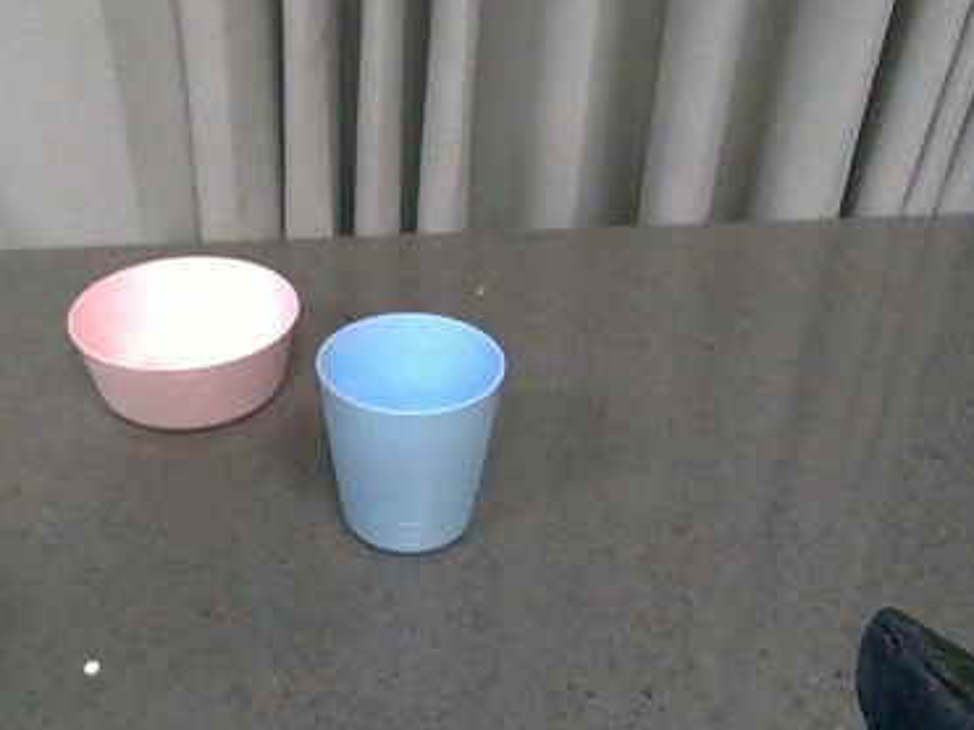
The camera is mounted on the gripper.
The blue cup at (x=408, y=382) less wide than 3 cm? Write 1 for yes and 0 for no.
0
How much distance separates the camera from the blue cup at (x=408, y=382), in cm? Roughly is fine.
47 cm.
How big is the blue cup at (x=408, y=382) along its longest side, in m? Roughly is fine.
0.10 m.
